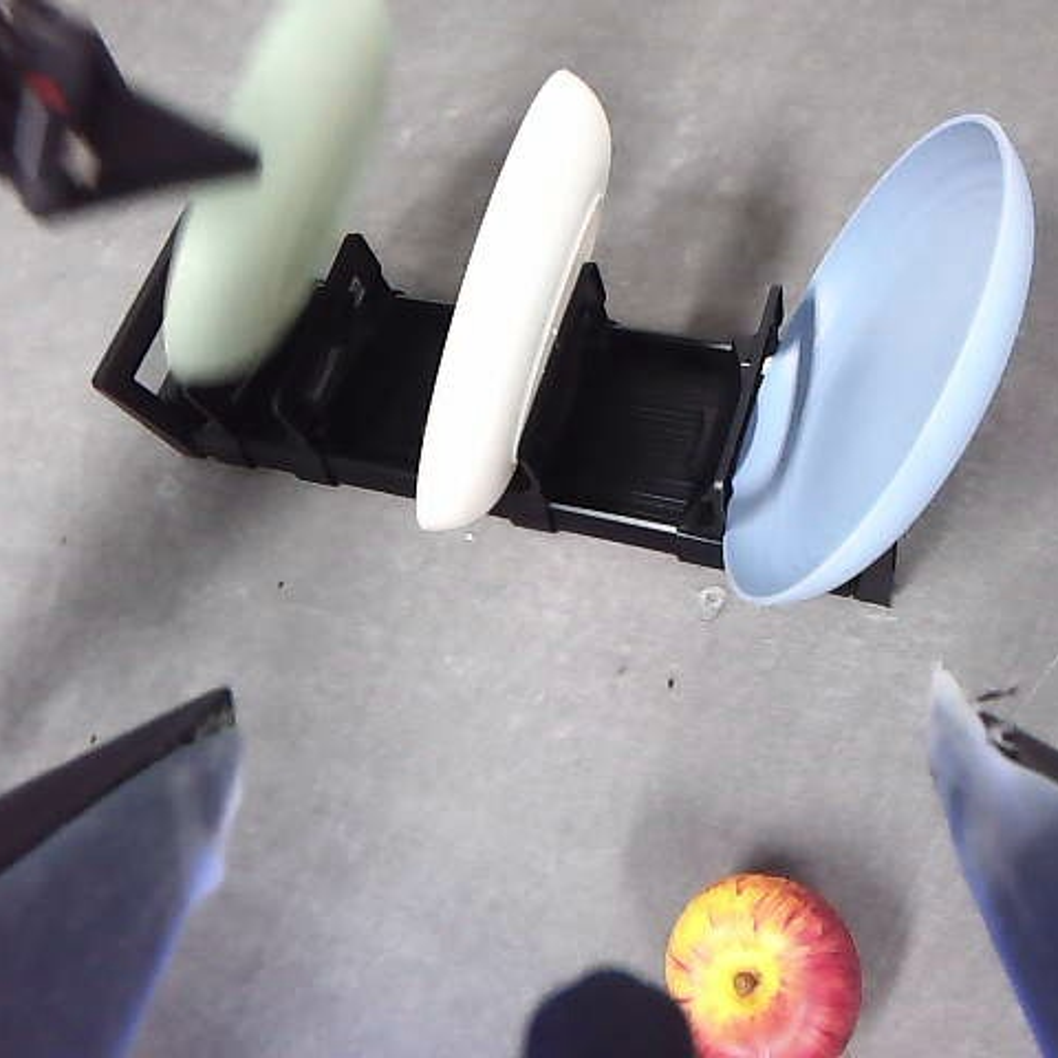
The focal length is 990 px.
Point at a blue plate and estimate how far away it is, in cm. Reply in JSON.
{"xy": [889, 364], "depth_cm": 40.8}
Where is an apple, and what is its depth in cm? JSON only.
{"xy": [761, 953], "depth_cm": 34.9}
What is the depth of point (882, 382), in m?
0.411
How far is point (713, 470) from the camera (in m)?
0.476
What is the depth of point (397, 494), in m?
0.530
